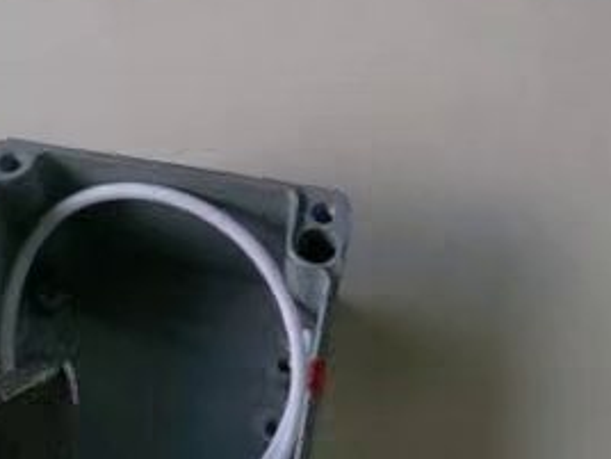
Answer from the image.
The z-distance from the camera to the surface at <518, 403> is 18.9 centimeters.
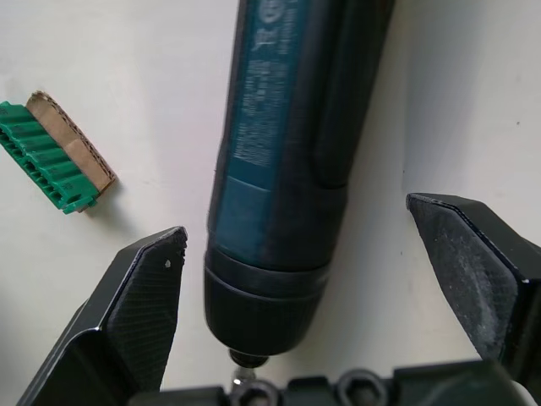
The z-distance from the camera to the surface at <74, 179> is 11.7 centimeters.
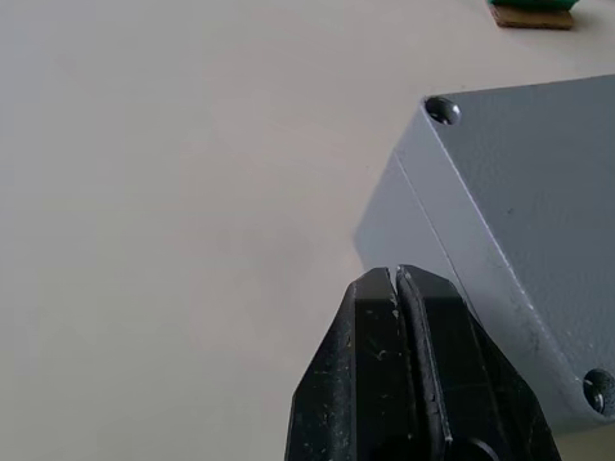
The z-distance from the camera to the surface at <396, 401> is 6.0 centimeters.
